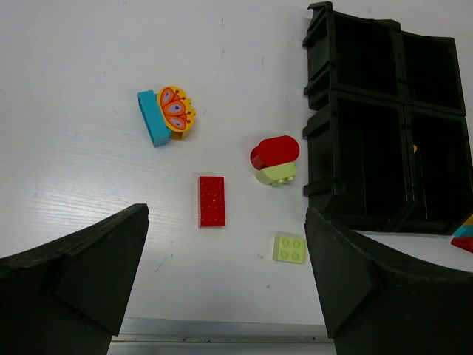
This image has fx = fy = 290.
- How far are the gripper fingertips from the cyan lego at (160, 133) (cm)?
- around 23.3 cm
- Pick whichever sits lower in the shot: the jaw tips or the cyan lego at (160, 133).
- the jaw tips
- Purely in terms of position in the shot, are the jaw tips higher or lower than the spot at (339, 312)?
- higher
